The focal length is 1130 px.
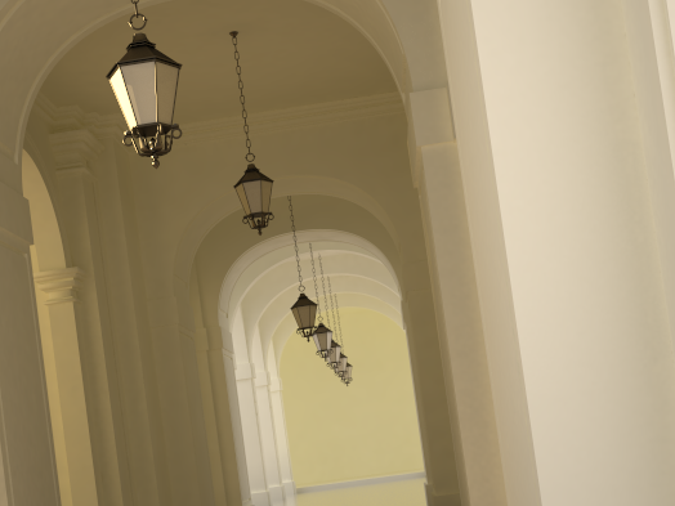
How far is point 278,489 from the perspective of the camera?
34.0 meters

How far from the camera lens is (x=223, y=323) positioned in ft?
74.2

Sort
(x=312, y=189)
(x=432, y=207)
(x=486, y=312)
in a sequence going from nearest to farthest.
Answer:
(x=486, y=312) → (x=432, y=207) → (x=312, y=189)

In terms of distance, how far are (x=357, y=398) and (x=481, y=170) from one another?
129 ft

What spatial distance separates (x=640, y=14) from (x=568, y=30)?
326 millimetres

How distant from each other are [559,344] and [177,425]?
13.6 meters

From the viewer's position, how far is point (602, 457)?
413cm

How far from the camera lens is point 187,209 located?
17741 mm

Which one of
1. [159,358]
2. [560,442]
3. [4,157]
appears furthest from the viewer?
[159,358]

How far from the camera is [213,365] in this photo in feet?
71.6

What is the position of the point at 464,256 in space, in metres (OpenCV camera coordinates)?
(0.98, 0.04, 8.81)

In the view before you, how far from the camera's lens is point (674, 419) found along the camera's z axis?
4.13m

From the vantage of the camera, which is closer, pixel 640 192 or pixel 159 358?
pixel 640 192

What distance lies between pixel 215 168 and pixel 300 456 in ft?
89.0

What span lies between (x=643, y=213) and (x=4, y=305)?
653cm

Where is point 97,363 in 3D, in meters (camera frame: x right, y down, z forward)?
(-3.35, 1.54, 15.62)

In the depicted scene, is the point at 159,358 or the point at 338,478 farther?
the point at 338,478

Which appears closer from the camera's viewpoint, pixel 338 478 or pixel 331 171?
pixel 331 171

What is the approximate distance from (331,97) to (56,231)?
4.72m

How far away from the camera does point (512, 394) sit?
467 cm

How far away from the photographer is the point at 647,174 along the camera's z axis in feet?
14.0

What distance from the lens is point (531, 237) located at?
14.0 feet

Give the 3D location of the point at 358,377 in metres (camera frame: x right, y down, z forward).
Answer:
(0.83, 4.87, 43.72)
